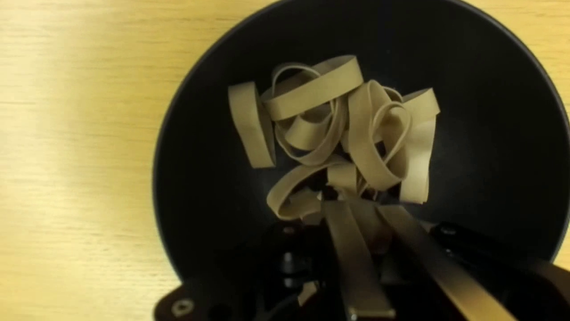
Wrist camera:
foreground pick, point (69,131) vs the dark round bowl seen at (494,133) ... the dark round bowl seen at (494,133)
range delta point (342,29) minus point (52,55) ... -4.9 cm
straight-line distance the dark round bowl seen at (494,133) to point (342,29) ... 9.1 cm
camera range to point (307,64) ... 16.0 cm
